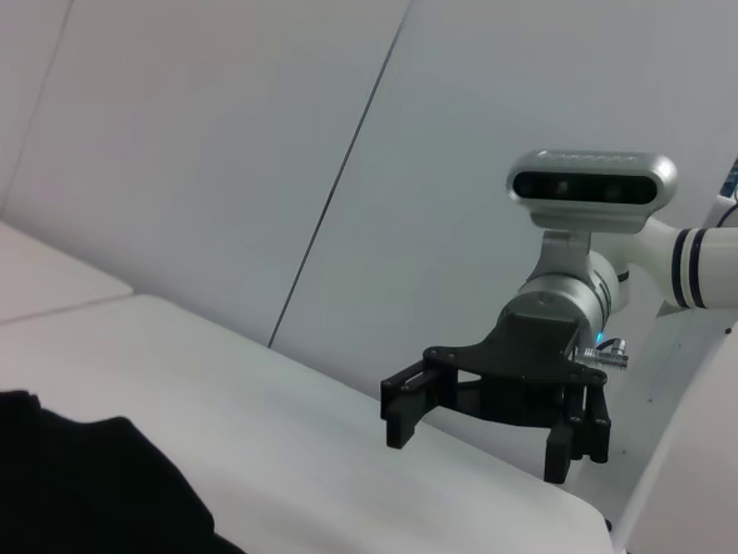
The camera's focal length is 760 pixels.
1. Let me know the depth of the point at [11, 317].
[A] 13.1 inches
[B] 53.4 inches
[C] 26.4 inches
[C]
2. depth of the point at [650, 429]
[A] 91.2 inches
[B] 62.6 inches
[A]
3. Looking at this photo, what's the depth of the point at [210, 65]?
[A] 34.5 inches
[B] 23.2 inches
[A]
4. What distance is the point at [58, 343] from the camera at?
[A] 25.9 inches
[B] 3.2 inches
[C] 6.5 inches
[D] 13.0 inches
[A]
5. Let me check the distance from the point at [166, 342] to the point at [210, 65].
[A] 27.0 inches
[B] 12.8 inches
[B]
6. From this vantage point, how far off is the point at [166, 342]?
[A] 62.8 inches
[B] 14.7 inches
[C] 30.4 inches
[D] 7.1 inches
[C]
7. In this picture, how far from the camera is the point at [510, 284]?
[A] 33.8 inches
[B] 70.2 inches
[A]
